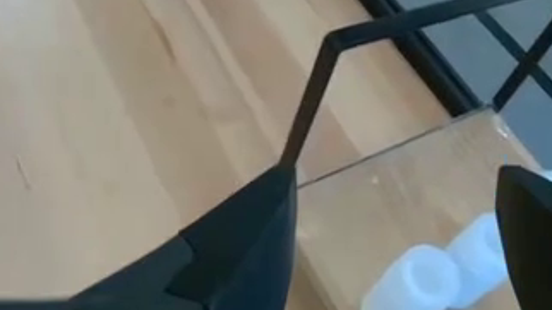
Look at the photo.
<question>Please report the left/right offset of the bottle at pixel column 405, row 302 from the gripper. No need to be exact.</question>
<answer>2 cm to the right.</answer>
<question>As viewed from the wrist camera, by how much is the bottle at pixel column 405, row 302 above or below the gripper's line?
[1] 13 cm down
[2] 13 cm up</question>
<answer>1</answer>
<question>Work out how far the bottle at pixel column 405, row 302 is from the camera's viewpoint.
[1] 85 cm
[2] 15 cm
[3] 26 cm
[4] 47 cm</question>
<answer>3</answer>
